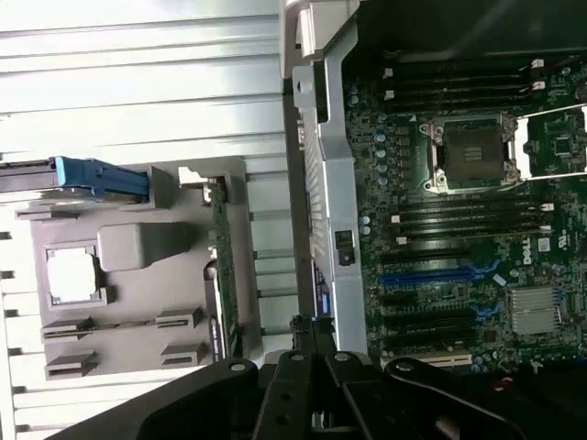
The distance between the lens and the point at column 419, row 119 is 35.0 centimetres.
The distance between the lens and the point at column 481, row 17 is 27.6 centimetres.
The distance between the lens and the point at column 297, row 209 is 35.3 centimetres.
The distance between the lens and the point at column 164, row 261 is 36.2 centimetres.
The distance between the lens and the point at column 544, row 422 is 7.5 centimetres.
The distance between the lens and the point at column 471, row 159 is 35.1 centimetres.
